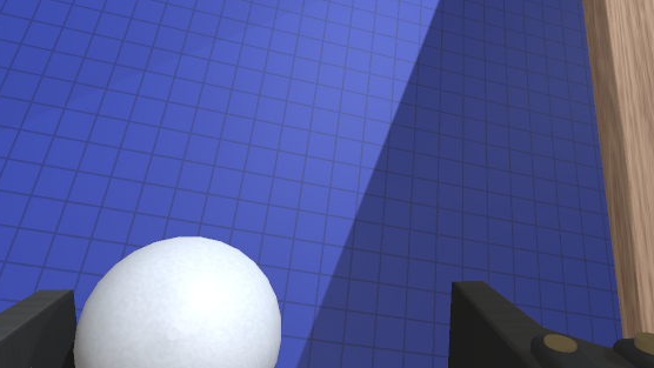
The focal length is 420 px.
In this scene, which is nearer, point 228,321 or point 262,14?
point 228,321

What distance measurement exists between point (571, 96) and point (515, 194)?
2.13 inches

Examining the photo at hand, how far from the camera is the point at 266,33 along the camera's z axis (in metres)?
0.150

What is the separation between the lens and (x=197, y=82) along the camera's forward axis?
5.42 inches

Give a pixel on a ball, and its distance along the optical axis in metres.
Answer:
(179, 323), 0.075 metres

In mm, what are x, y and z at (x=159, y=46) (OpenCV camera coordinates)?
(-56, -46, 139)

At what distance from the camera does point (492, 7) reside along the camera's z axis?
0.178 m

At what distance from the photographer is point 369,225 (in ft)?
0.441

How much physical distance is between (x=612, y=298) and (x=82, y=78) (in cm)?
18.8

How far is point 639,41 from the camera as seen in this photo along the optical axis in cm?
19.4

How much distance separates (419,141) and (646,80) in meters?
0.119

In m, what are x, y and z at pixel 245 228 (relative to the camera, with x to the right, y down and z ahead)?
(-0.024, 0.013, 0.126)

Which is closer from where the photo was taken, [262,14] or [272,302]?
[272,302]

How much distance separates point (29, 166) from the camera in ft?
0.389

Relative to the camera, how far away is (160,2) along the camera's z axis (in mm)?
144

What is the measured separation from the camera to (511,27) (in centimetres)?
17.6

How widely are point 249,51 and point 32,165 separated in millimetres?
75
